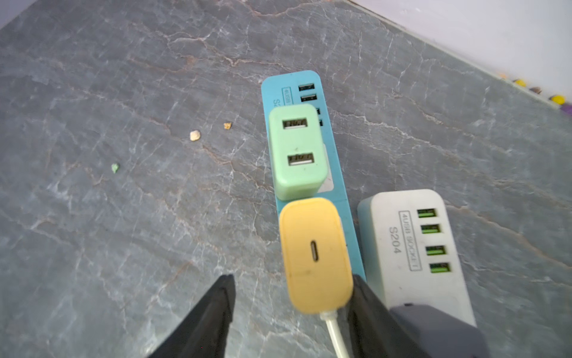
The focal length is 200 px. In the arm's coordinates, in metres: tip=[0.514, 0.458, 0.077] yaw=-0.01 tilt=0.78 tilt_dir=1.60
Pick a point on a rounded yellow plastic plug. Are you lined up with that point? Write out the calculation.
Rounded yellow plastic plug: at (312, 254)
Where the gripper would land if it went straight down: (287, 290)
Offset right in the picture ~ 0.011 m
Offset up in the picture ~ 0.016 m
Picture right, in the arm's axes = (cos(yaw), sin(yaw)) = (cos(-0.01), sin(-0.01)) = (1.000, -0.010)
Picture up, in the arm's axes = (-sin(yaw), cos(yaw)) = (0.010, 1.000)
Move = offset right * picture right + offset up * picture up = 0.011 * (1.000, -0.010) + 0.016 * (0.010, 1.000) = (0.011, 0.016) m
Target = tip + move = (0.514, 0.458) + (0.011, 0.016) = (0.525, 0.474) m
Length of the move = sqrt(0.011**2 + 0.016**2) = 0.019 m
Lined up (within 0.02 m)? 0.019 < 0.02, so yes
